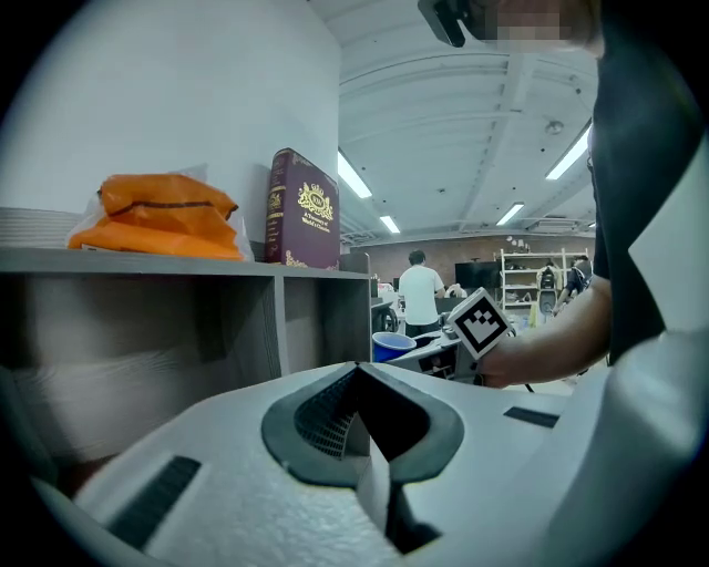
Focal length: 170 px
The surface at <247, 219> — depth in centimetres? Answer in JSON.
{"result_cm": 24.2}
Need depth of the surface at <382, 214> from the camera. Answer in centimetres. Answer in JSON.
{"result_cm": 371.9}
What's the camera depth reading for the surface at <273, 331> in centimetres? Answer in JSON.
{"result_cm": 14.9}
In this image, is the surface at <287, 141> over 20 cm away from the camera? Answer in JSON.
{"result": true}
Tell me whether the surface at <407, 247> is closer to the camera than the surface at <453, 185>. Answer in JSON.
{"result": false}
Camera-to-surface at <268, 374> range in centimetres? Answer in JSON.
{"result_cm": 15.6}
Calculate the distance from the surface at <407, 247> to the surface at <247, 219>. Answer in centimetres. Answer in JSON.
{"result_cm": 449.0}
